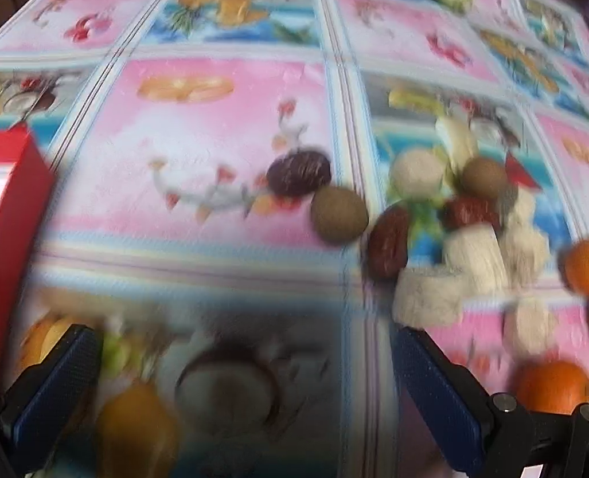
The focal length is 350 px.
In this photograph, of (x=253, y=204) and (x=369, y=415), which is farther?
(x=253, y=204)

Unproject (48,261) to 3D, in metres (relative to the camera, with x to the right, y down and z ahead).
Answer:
(-0.097, 0.010, 0.116)

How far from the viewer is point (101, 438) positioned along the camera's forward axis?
0.089 metres

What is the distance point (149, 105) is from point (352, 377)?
6.27 inches

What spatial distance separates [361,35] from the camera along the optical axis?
22.7 cm

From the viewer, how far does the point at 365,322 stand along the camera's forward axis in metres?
0.122

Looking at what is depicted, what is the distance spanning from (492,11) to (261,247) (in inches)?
17.53

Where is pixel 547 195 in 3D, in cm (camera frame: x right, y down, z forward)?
(15.2, -2.3, 17.0)

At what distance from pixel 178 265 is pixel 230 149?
0.198ft

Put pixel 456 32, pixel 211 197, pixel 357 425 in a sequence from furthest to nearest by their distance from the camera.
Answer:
pixel 456 32, pixel 211 197, pixel 357 425

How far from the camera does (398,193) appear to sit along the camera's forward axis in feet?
0.505

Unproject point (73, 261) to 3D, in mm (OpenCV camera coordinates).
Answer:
(-85, 9, 118)

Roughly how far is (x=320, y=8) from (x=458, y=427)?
29.2 cm

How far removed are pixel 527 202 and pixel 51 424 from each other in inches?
7.69

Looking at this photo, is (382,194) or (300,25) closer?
(382,194)

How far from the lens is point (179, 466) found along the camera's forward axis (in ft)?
0.294

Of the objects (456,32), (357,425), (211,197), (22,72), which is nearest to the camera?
(357,425)

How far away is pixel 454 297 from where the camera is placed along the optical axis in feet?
0.368

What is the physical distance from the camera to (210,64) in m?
0.187

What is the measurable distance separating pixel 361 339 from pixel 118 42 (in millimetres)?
238

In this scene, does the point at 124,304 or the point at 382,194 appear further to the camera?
the point at 382,194

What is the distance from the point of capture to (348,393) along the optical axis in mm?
109

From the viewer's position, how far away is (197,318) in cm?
11.5
